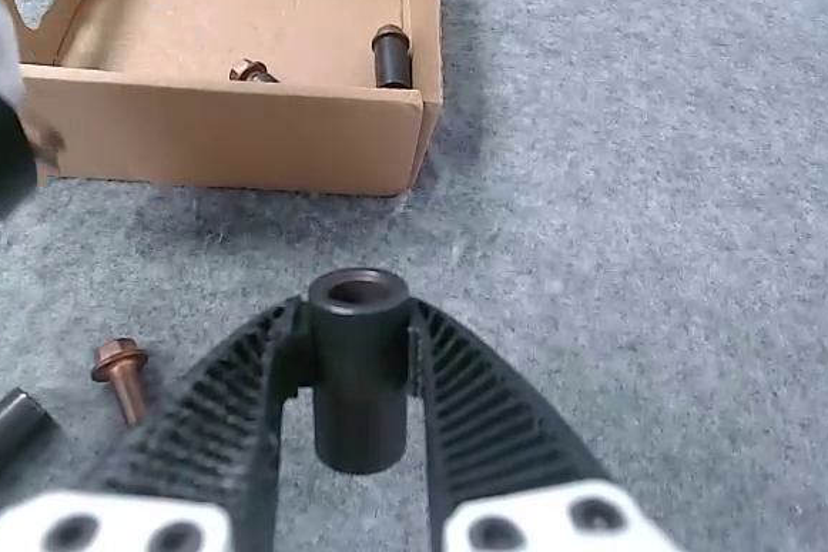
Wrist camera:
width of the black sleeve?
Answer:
1.8 centimeters
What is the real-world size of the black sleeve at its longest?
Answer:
4.3 centimeters
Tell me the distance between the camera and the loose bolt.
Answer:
23.2 centimeters
